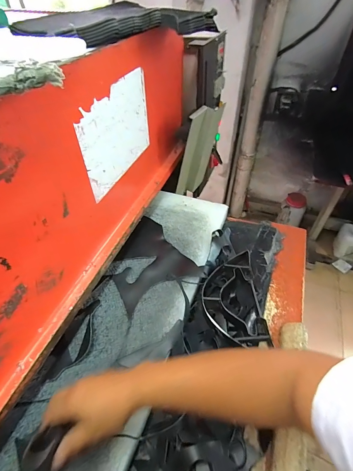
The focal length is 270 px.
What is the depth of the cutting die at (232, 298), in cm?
56.9
